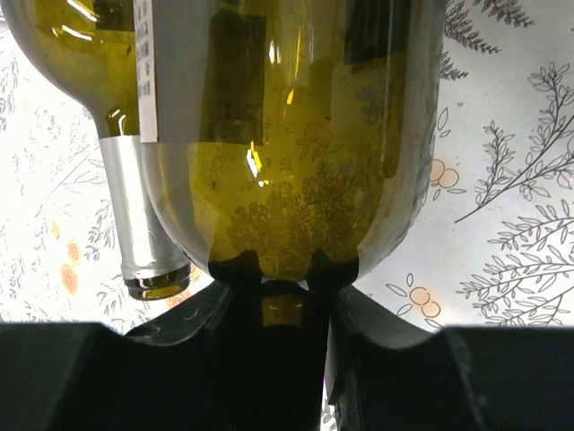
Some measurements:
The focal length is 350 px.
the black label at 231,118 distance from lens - 7.4 cm
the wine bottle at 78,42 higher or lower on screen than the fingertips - Higher
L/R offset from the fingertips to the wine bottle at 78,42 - Left 7.2 cm
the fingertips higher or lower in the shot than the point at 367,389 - Higher
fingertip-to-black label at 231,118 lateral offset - Left 1.0 cm
